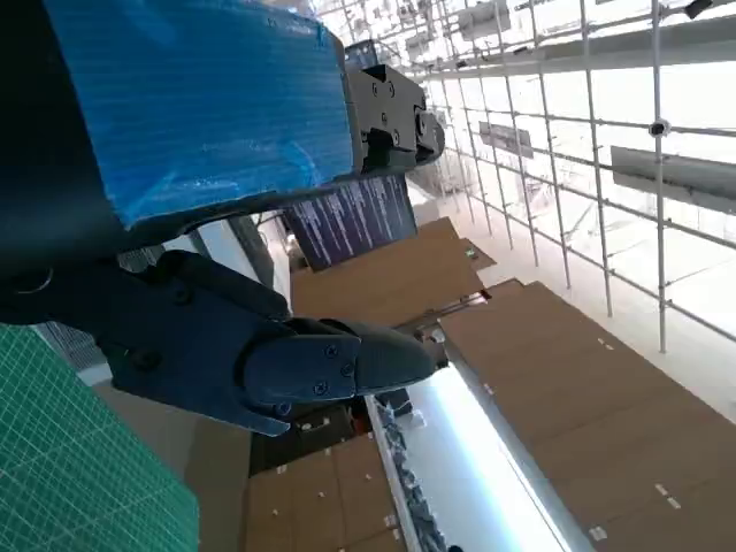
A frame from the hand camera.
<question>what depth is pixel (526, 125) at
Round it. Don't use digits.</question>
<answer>Four hundred centimetres.</answer>
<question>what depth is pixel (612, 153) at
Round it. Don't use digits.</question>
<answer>Two hundred ninety-nine centimetres.</answer>
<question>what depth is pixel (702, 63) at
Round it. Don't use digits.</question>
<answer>Two hundred eleven centimetres.</answer>
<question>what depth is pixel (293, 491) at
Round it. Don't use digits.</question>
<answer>Two hundred fifty centimetres.</answer>
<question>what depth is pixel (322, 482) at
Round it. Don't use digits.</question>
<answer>Two hundred forty-eight centimetres.</answer>
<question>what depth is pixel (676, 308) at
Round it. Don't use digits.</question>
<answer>Two hundred ninety-four centimetres.</answer>
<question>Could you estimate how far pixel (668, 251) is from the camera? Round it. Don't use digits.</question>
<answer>Two hundred ninety-three centimetres.</answer>
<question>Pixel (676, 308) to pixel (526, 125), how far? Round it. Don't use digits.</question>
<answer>One hundred ninety-eight centimetres.</answer>
